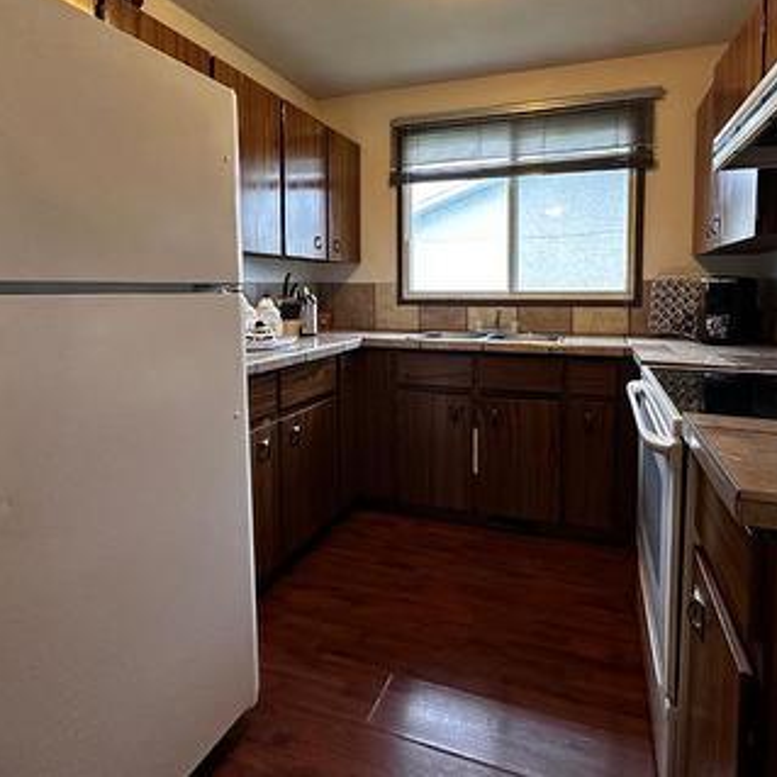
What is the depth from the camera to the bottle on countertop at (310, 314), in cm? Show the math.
Edge pixels: (309, 287), (309, 336)
Physical size across the line of sight ≈ 27.1 cm
Size in pixels = 336 - 287 = 49 px
Focal length ≈ 510 px
Distance = focal length * physical size / size in pixels = 510 * 27.1 / 49 = 282.1 cm
